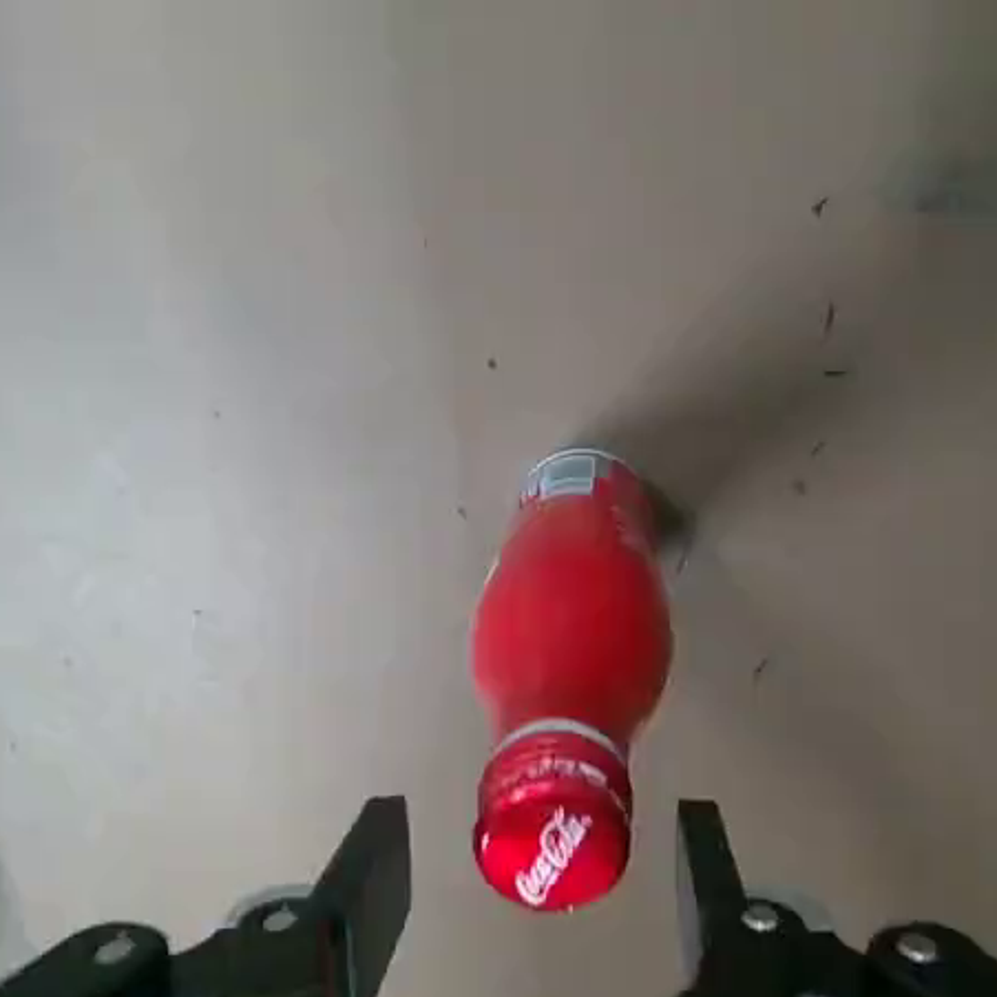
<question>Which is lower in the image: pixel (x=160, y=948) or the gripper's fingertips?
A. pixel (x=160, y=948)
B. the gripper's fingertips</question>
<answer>A</answer>
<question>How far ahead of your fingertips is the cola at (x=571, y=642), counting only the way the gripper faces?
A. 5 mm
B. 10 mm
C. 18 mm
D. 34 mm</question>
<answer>D</answer>
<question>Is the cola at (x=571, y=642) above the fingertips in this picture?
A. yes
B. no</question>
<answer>A</answer>
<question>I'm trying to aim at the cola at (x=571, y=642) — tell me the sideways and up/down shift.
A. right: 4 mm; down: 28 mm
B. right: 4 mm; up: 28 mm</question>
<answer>B</answer>
